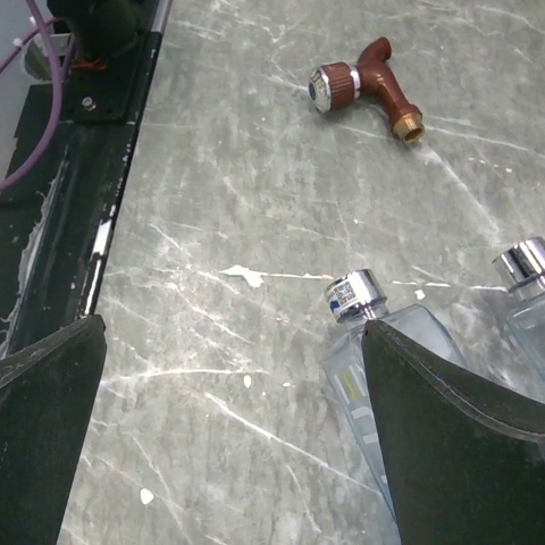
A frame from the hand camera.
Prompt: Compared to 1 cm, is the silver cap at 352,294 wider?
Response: yes

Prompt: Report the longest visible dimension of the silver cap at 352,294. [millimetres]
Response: Somewhere around 32 mm.

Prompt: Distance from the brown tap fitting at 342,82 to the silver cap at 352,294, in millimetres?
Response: Somewhere around 204 mm.

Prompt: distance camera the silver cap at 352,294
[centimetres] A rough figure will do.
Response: Looks like 30 cm.

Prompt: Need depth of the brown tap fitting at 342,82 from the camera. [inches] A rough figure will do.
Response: Its depth is about 16 in.

